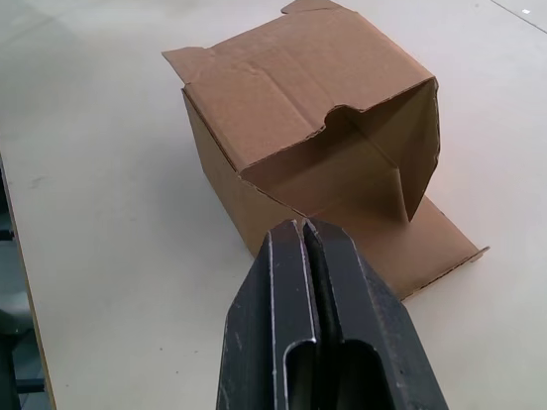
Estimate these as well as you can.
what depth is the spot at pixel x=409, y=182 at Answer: 20.4 centimeters
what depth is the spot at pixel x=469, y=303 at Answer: 17.9 centimeters
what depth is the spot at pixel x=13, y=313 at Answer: 34.3 centimeters
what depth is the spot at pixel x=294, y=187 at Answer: 22.7 centimeters
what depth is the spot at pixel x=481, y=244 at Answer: 19.4 centimeters
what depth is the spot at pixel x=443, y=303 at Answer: 18.1 centimeters
